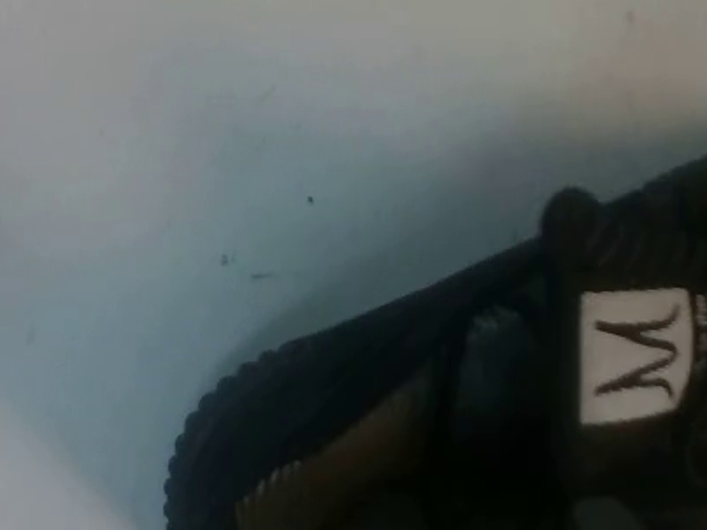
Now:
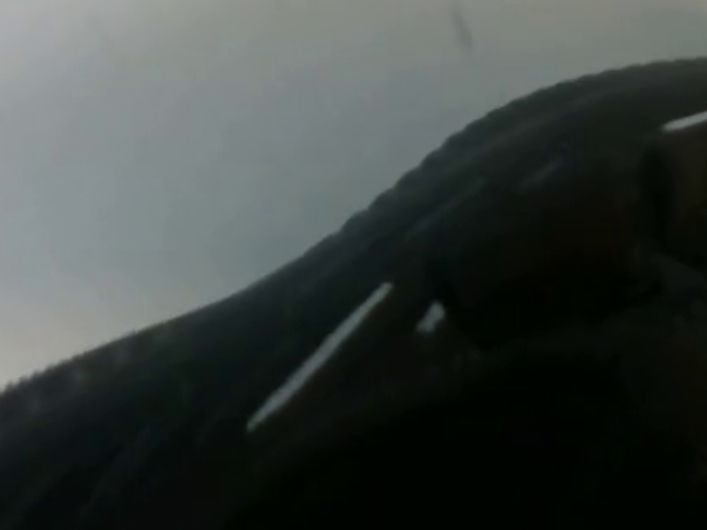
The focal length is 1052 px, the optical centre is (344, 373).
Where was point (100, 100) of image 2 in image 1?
[203, 12]
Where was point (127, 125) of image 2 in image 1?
[225, 30]
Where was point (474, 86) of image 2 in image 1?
out of view
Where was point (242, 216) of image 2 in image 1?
[323, 94]
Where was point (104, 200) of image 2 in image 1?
[211, 91]
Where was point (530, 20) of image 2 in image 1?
out of view
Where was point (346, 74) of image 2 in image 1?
out of view
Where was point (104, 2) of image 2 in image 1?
out of view
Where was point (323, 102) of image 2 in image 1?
out of view
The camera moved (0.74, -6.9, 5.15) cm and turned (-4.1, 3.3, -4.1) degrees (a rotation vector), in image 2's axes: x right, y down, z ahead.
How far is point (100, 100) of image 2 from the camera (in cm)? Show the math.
Same point in image 1: (203, 12)
Lens distortion: small
Corrected for the turn = (203, 12) rotated by (4.1, -3.3, 4.1) degrees = (166, -90)
Disparity in y = -90 - 100 = -190 px
Pixels from centre = -90 - 373 = -463 px
Depth = (focal length * move down - pixels from centre * move ahead) / disparity = (1052 * (-6.9) - (-463) * 5.15) / (-190) = (-7258.8 - (-2384.45)) / (-190) = -4874.35 / (-190) = 25.7 cm
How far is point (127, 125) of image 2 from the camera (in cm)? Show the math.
Same point in image 1: (225, 30)
Lens distortion: small
Corrected for the turn = (225, 30) rotated by (4.1, -3.3, 4.1) degrees = (188, -69)
Disparity in y = -69 - 125 = -194 px
Pixels from centre = -69 - 373 = -442 px
Depth = (focal length * move down - pixels from centre * move ahead) / disparity = (1052 * (-6.9) - (-442) * 5.15) / (-194) = (-7258.8 - (-2276.3)) / (-194) = -4982.5 / (-194) = 25.7 cm
